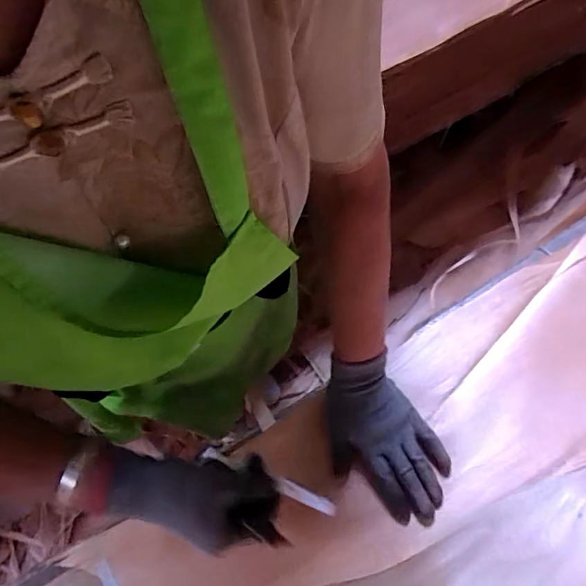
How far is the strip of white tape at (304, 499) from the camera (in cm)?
41.8
